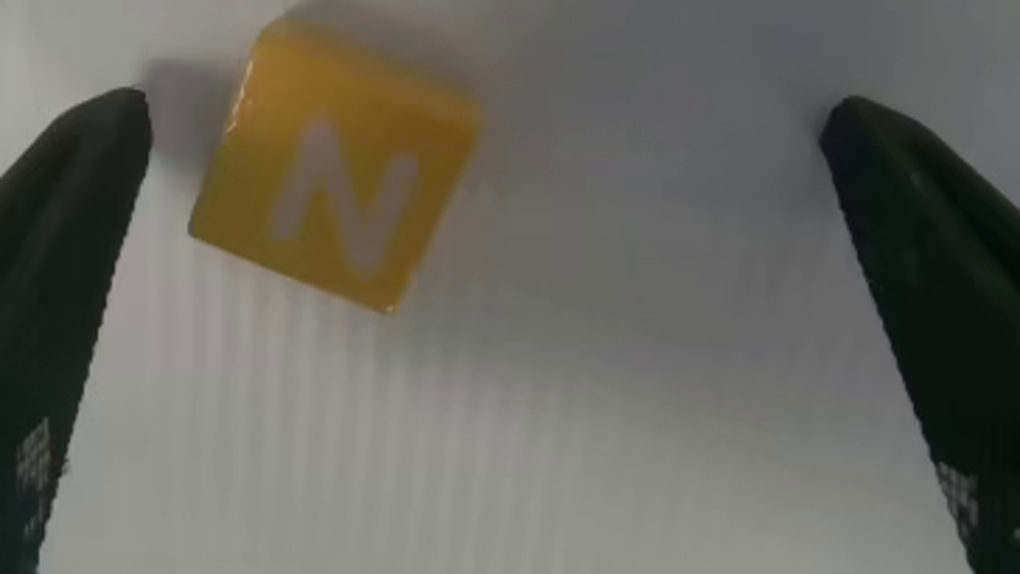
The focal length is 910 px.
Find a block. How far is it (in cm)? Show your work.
Pixel: (351, 133)
Edge pixels: (290, 276), (380, 56)
Size in the image = sqrt((380 - 290)**2 + (276 - 56)**2) = 238 px
True size ~ 3.1 cm
Distance from the camera = focal length * true size / size in the image = 910 * 3.1 / 238 = 11.9 cm
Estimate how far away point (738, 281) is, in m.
0.131
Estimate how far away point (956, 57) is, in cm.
11.9
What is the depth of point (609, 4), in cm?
12.0
